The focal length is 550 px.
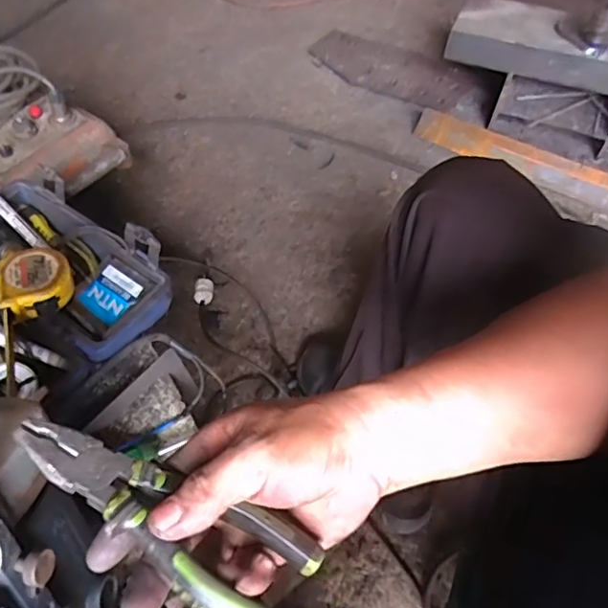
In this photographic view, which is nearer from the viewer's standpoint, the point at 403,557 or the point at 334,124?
the point at 403,557

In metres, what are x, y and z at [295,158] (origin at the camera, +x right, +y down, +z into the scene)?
(-0.020, -0.322, 1.192)

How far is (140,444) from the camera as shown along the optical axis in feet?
1.763

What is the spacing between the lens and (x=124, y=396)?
0.576 m

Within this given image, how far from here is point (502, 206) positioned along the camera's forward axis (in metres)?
0.460

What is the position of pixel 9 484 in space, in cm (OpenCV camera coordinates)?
(-18.2, 11.1, 33.2)

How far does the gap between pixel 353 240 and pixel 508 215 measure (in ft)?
2.051

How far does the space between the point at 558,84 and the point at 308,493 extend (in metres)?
1.156

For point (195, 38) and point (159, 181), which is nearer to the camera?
point (159, 181)

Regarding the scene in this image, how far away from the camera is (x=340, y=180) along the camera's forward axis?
1.171 meters

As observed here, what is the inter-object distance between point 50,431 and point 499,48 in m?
1.164

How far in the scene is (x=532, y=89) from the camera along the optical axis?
1.199m

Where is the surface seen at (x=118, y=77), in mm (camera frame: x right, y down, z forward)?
(-466, -569, 1300)

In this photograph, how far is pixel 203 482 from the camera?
0.921ft

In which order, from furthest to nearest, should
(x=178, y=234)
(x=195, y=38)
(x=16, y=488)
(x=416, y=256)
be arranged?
(x=195, y=38)
(x=178, y=234)
(x=416, y=256)
(x=16, y=488)

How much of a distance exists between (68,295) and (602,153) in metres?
1.160

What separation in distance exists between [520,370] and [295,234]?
78.6 centimetres

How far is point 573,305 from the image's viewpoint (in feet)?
1.136

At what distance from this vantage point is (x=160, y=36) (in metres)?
1.383

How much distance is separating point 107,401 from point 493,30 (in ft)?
3.530

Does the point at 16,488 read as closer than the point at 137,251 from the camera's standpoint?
Yes

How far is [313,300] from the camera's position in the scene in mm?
1012

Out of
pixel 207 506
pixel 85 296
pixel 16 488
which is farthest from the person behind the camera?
pixel 85 296
